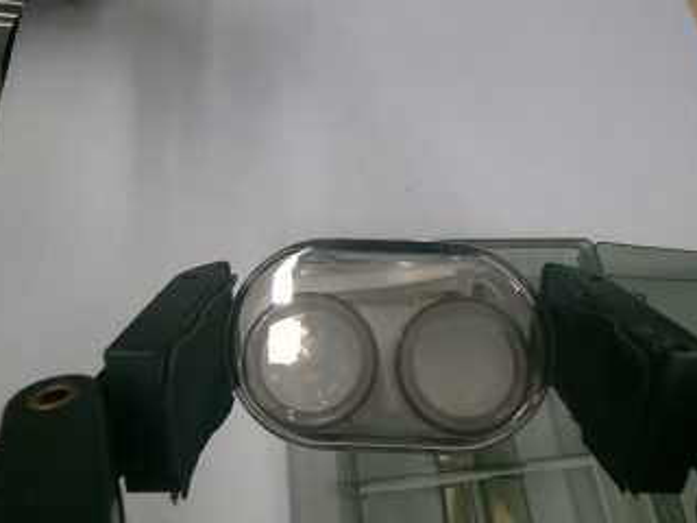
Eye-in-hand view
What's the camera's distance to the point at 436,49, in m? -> Its depth is about 0.321 m.
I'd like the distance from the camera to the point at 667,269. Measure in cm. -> It's about 26.2 cm away.
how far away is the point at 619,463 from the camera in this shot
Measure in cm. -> Its depth is about 7.0 cm.
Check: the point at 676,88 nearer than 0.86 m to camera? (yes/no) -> Yes.
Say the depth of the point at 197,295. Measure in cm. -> The depth is 7.9 cm.
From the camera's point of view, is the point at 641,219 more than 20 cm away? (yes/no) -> Yes.
